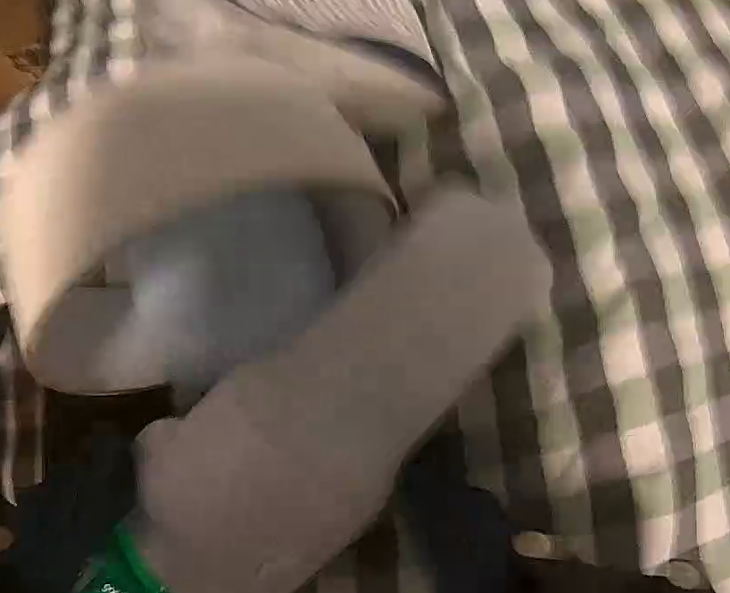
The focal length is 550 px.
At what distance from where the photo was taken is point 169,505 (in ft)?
0.292

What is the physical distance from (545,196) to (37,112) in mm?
185

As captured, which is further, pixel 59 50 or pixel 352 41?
pixel 59 50

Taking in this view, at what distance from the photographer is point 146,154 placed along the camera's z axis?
0.073 m

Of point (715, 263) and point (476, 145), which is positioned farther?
point (476, 145)

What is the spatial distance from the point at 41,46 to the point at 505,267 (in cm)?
21.0

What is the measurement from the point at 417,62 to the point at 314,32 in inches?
1.36

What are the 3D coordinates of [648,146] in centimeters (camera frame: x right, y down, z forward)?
(7.1, -3.5, 11.9)

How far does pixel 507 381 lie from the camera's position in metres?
0.119

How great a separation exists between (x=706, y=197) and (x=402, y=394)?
8.9 centimetres

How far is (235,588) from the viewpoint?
0.298 ft

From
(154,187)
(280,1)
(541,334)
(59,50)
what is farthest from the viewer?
(59,50)

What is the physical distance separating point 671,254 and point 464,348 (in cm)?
5.5

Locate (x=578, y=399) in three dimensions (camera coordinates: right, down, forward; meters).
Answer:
(0.047, 0.022, 0.111)

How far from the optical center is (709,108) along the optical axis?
118 millimetres

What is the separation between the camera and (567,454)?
0.359 ft

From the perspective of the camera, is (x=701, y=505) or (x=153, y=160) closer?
(x=153, y=160)

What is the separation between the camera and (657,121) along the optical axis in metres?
0.122

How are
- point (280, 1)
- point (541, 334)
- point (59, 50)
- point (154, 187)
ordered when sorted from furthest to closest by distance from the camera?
point (59, 50) → point (541, 334) → point (280, 1) → point (154, 187)

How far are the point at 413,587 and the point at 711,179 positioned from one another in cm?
11.8

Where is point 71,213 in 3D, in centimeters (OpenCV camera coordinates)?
(-4.2, -1.2, 7.1)

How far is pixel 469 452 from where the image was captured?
11.8 cm

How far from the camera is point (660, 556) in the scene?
9.4 centimetres
